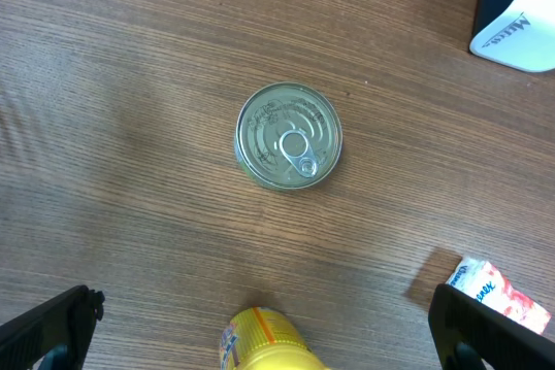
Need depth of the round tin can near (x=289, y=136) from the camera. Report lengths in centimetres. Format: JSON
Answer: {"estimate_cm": 23.4}
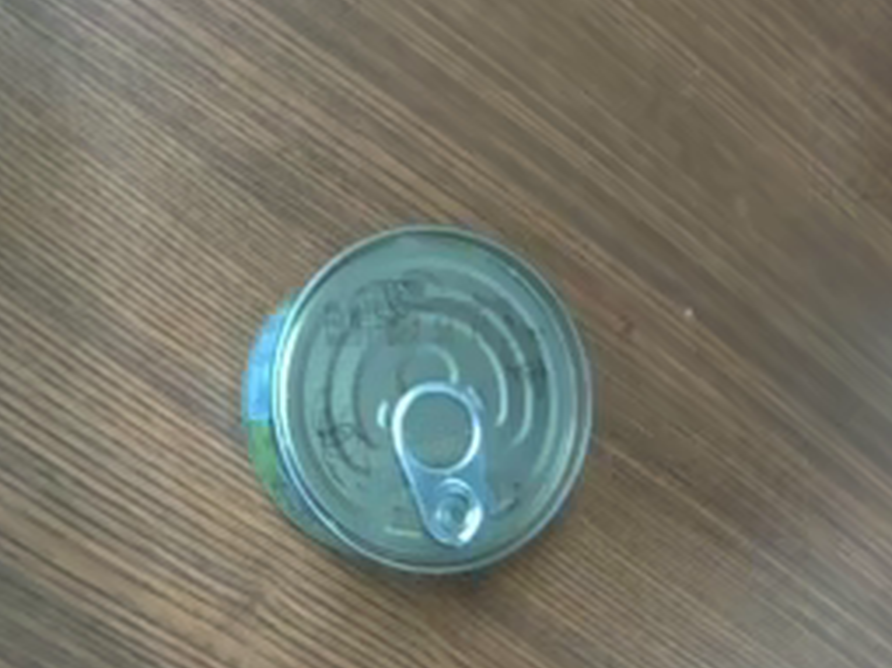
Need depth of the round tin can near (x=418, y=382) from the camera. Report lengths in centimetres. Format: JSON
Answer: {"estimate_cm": 24.9}
